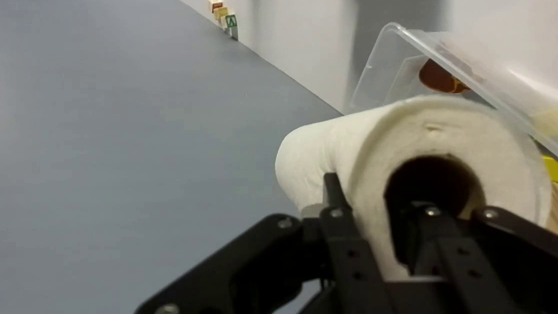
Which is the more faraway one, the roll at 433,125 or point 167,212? point 167,212
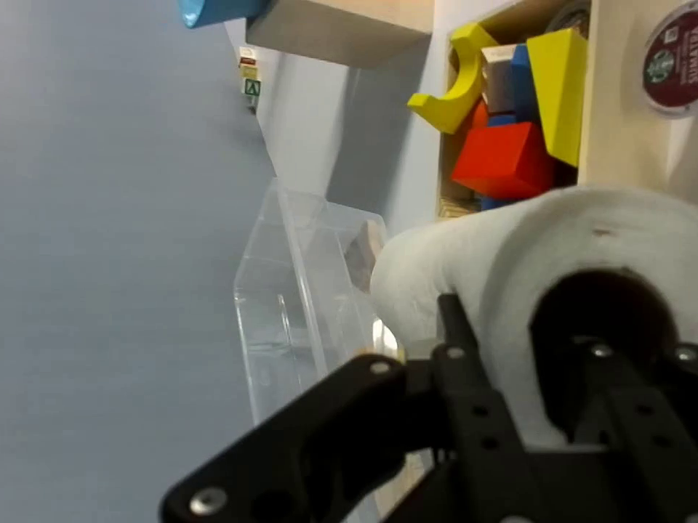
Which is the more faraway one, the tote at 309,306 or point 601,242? the tote at 309,306
